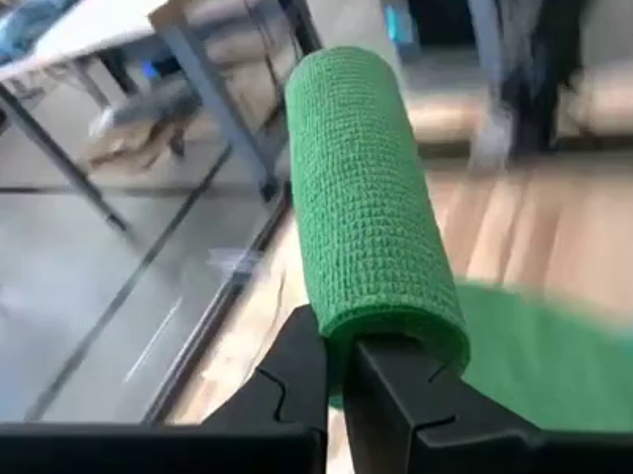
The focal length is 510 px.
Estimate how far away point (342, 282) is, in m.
0.097
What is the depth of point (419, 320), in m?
0.092
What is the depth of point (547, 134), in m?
0.662
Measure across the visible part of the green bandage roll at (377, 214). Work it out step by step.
True size ≈ 3.0 cm
Endpoints: (300, 234), (429, 202)
Apparent size = √((429 − 300)² + (234 − 202)²) = 133 px
